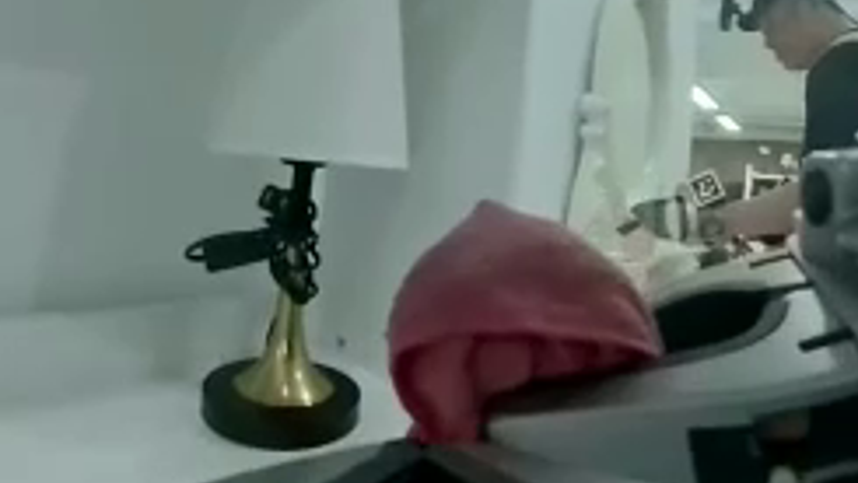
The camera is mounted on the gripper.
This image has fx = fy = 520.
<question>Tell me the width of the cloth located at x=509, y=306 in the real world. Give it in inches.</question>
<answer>2.6 inches</answer>
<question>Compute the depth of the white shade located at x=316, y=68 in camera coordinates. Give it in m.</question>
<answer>0.341 metres</answer>
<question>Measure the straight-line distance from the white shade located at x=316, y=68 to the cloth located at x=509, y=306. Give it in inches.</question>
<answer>9.9 inches</answer>
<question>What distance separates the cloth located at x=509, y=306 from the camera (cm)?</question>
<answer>13.1 centimetres</answer>
